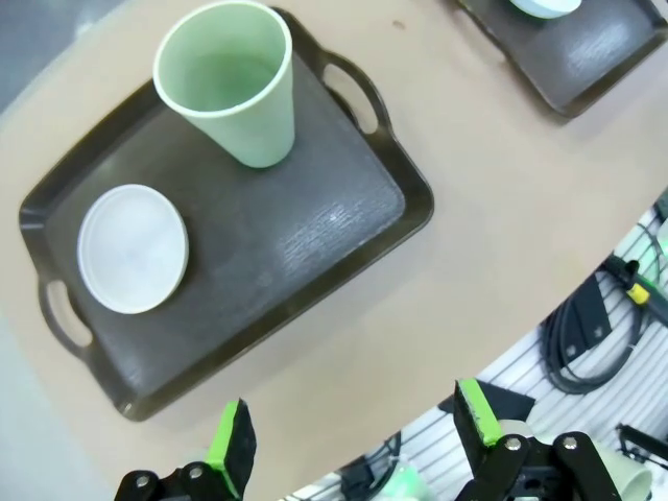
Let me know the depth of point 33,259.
~33.2 cm
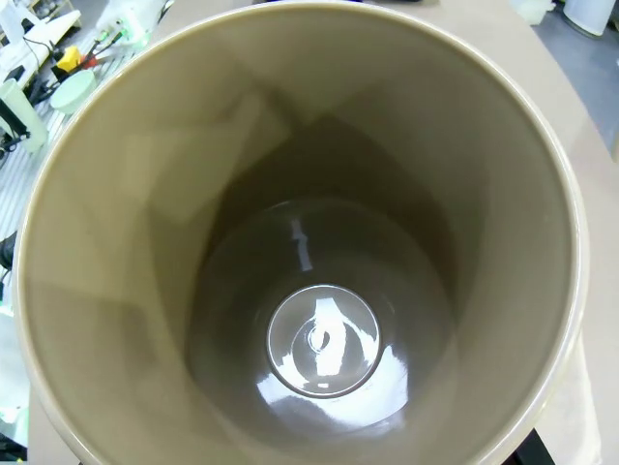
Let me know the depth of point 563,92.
~32.0 cm
